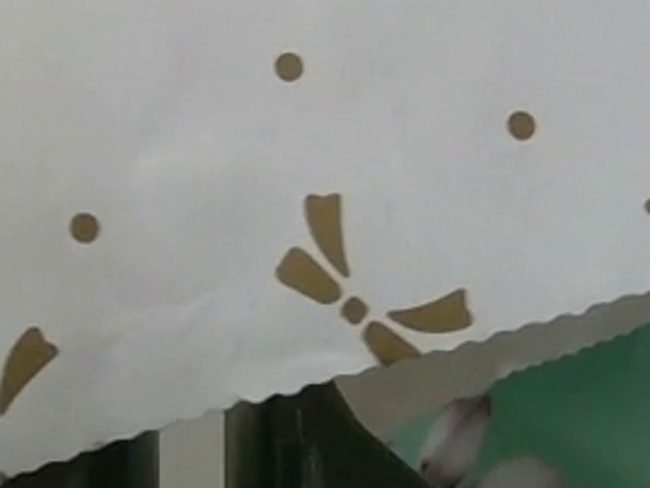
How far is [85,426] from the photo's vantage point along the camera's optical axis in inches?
3.83

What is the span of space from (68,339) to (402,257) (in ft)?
0.108

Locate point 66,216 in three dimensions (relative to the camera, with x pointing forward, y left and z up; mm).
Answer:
(99, 25, 3)

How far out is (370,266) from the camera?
10.2 centimetres

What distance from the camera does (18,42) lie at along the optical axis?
0.100m

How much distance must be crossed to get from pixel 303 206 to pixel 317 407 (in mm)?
23

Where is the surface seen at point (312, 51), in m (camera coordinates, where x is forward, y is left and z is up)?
(0.105, 0.002, 0.019)

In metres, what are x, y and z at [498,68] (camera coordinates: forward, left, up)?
(0.107, -0.017, 0.017)

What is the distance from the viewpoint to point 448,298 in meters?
0.102

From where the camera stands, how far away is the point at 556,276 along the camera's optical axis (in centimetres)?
10.3

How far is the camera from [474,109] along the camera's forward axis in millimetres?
106

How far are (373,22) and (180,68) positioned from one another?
0.79 inches

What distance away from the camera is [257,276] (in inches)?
3.96

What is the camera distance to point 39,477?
0.293 feet

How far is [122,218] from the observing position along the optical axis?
100mm

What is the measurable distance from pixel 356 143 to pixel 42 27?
0.033 meters
